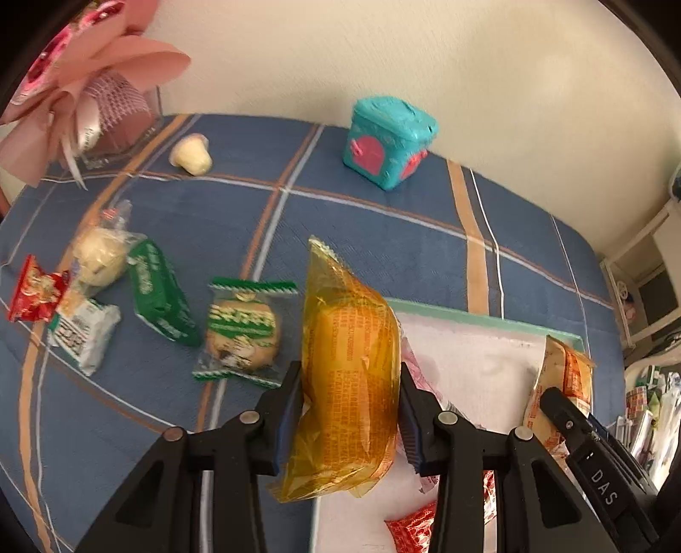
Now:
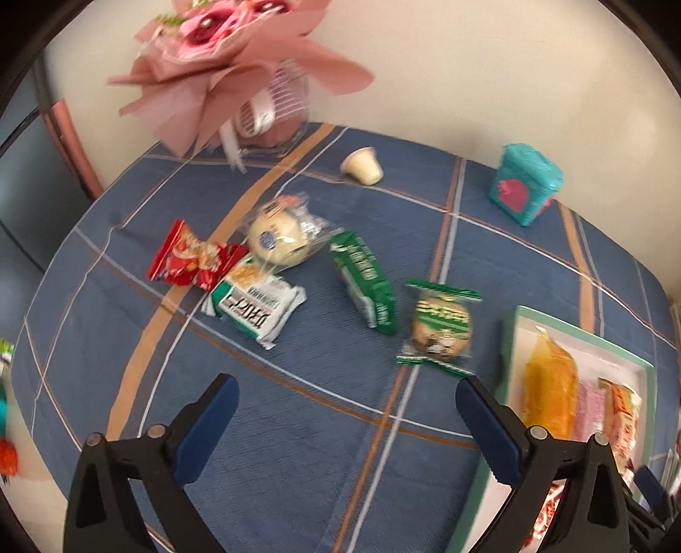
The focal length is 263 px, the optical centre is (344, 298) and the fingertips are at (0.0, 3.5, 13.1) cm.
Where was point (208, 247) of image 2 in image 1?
[44, 280]
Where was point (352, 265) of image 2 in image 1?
[136, 279]
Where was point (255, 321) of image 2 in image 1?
[76, 349]
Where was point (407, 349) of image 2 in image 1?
[205, 363]
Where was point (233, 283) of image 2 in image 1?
[61, 314]
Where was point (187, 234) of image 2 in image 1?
[31, 271]
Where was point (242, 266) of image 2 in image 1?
[70, 294]
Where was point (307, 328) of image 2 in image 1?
[123, 347]
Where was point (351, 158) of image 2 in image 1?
[178, 150]
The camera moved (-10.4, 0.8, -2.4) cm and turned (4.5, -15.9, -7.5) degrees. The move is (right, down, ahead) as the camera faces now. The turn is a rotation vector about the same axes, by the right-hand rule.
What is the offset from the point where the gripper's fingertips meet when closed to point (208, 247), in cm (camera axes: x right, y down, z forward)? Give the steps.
In image 1: (44, 280)
Lens distortion: too large to triangulate
Estimated depth ~ 20.5 cm
Right of the camera ~ -12.0 cm
Down from the camera ~ -4.5 cm
Offset = (right, down, depth) - fingertips = (-12.0, -4.5, 20.5) - (0.0, 3.5, 13.1) = (-12.0, -8.0, 7.4) cm
Is that point where the fingertips would close? no
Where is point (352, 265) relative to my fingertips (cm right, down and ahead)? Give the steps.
In image 1: (136, 279)
Lens distortion: too large to triangulate
Estimated depth ~ 19.9 cm
Right of the camera = (x - centre x) * depth / focal length = (352 - 344) * 19.9 / 263 = 0.6 cm
Down from the camera = (y - centre y) * depth / focal length = (265 - 298) * 19.9 / 263 = -2.5 cm
Offset = (right, down, depth) - fingertips = (0.6, -2.5, 19.9) - (0.0, 3.5, 13.1) = (0.6, -6.0, 6.8) cm
Is that point where the fingertips would close? no
